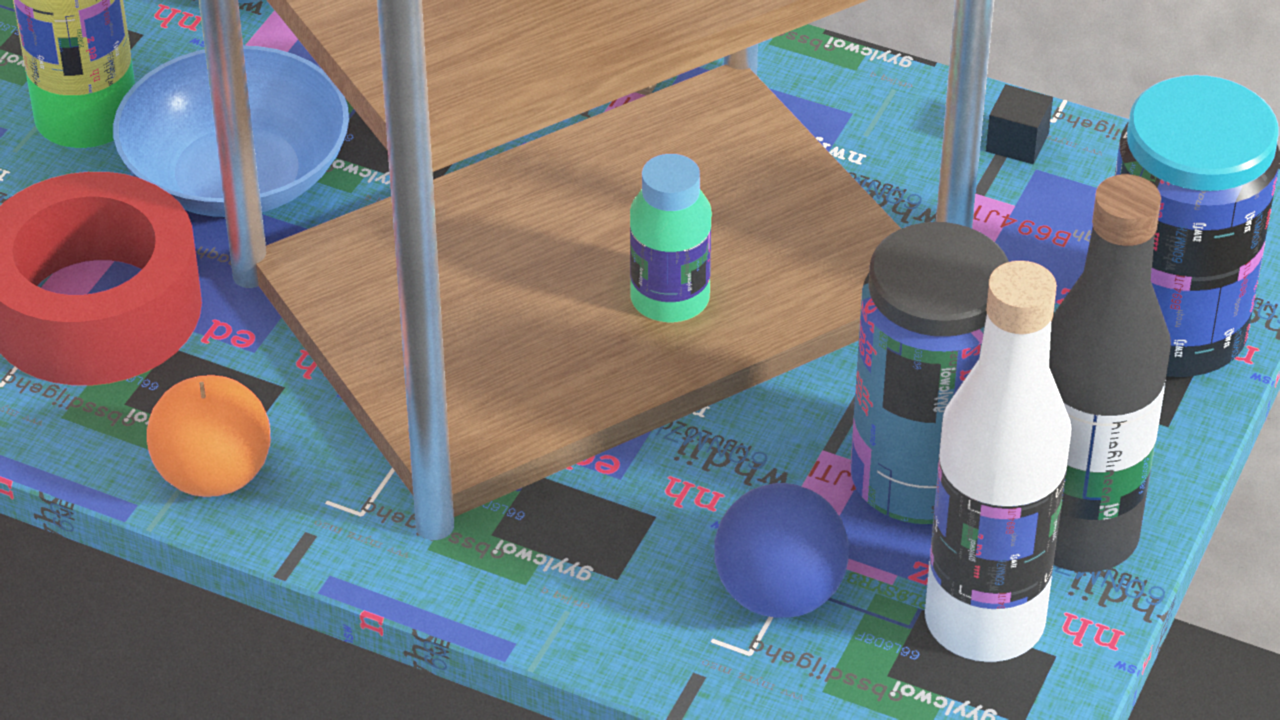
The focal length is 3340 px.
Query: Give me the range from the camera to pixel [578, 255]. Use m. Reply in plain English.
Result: The depth is 1.82 m.
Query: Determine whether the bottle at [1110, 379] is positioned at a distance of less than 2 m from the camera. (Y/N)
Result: Y
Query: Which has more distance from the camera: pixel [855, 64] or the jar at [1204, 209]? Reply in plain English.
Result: Looks like pixel [855, 64].
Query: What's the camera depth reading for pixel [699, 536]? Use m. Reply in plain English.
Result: Depth: 1.70 m.
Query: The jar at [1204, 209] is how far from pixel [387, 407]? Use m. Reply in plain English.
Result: It's about 0.43 m.
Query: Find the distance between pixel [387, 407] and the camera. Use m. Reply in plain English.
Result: Roughly 1.74 m.
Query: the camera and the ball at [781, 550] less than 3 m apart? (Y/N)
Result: Y
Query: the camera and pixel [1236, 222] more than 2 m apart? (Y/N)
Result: N
